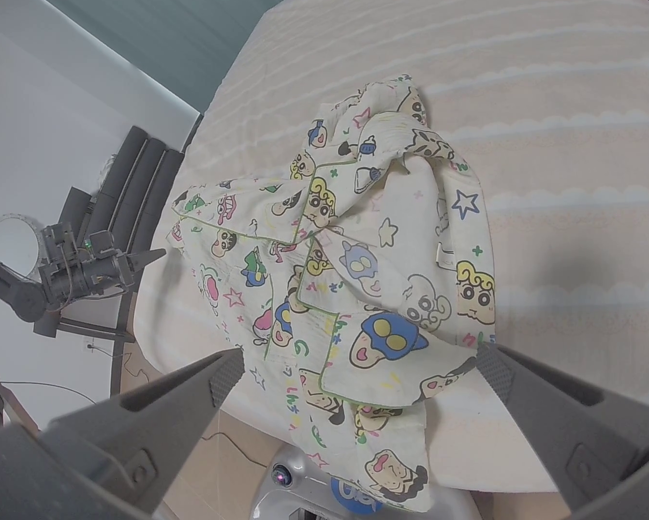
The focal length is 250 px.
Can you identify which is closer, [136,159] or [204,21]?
[204,21]

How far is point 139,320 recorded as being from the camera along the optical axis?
20.96 inches

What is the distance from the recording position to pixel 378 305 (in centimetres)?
19.9

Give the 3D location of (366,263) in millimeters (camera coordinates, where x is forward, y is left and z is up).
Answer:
(217, -37, -4)

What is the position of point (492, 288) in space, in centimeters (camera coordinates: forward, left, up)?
(16.0, -12.2, -2.4)

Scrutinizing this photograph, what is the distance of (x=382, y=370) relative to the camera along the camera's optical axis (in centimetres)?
15.2

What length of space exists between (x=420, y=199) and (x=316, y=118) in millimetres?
211

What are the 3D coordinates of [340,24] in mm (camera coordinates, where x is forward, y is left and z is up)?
(397, -21, 501)

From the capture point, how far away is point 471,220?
0.180m

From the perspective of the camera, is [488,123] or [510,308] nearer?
[510,308]

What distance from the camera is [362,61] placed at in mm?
315

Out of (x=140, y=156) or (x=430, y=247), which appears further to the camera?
(x=140, y=156)

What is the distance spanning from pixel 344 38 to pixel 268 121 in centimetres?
22.3

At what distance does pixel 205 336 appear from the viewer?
34.5 centimetres

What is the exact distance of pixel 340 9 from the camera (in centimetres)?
42.8

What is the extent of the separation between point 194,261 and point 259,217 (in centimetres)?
12.6

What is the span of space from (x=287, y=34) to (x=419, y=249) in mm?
775

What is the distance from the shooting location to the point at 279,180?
0.974 ft

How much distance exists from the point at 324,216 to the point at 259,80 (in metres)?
0.515

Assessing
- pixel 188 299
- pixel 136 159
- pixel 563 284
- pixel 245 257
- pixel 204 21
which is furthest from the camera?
pixel 136 159

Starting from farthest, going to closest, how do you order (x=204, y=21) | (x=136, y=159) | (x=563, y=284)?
(x=136, y=159) > (x=204, y=21) > (x=563, y=284)

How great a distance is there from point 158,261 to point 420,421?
1.971ft

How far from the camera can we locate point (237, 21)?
3.721 feet
